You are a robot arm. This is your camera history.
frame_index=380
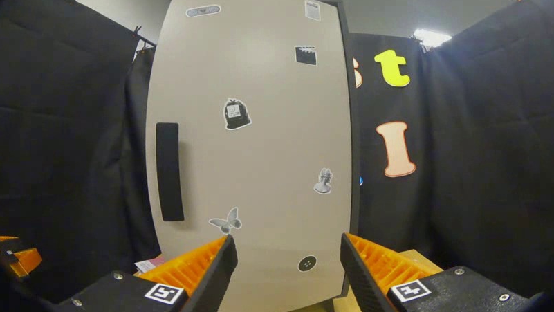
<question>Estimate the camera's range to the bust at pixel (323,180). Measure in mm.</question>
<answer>around 371mm</answer>
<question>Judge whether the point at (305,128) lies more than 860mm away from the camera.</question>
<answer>no</answer>
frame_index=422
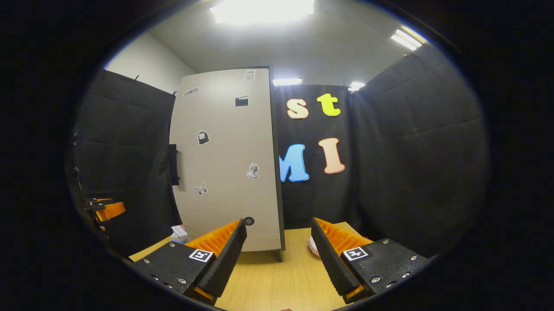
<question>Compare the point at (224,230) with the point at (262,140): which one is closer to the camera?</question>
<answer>the point at (224,230)</answer>
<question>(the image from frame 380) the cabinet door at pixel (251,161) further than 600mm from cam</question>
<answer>no</answer>
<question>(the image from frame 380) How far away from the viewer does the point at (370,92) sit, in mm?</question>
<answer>around 1007mm</answer>
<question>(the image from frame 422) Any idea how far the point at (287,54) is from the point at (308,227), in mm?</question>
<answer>around 2660mm</answer>
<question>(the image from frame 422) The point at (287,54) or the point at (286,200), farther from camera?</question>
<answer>the point at (287,54)</answer>
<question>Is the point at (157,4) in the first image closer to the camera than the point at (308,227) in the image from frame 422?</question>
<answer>no</answer>
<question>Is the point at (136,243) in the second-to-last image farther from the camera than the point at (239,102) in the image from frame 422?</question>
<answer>yes</answer>
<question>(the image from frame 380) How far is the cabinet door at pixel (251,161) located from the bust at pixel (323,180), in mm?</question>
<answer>around 132mm</answer>
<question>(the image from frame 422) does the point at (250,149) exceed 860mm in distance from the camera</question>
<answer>no</answer>
